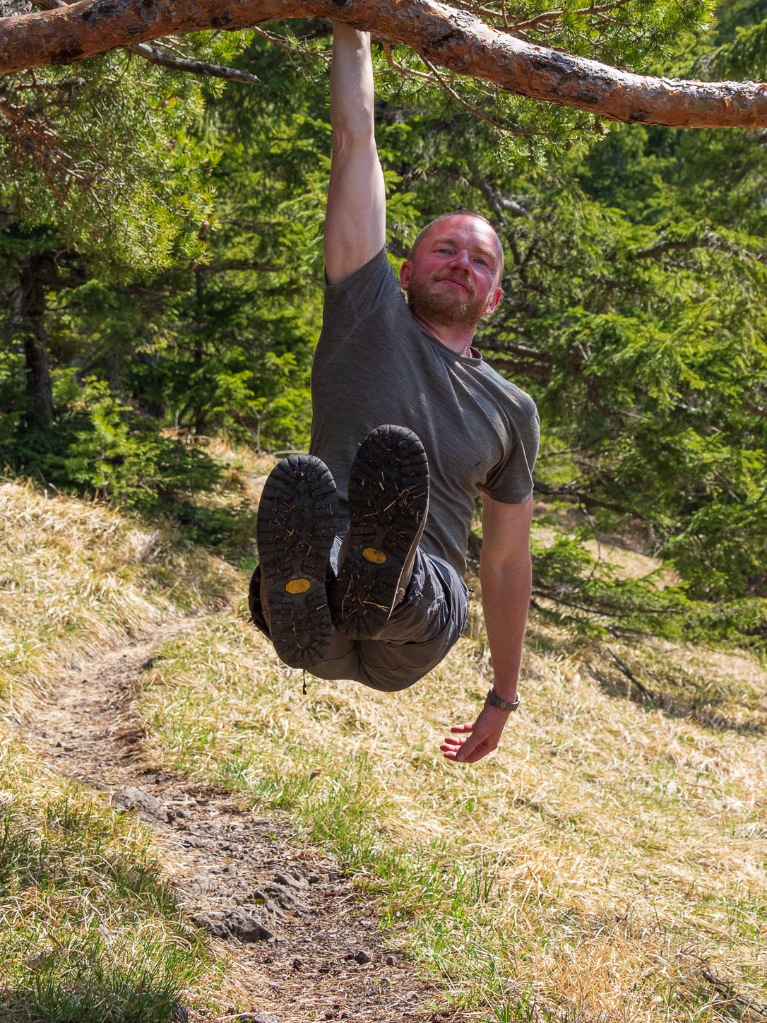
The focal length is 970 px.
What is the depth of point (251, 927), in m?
3.551
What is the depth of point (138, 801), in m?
4.250
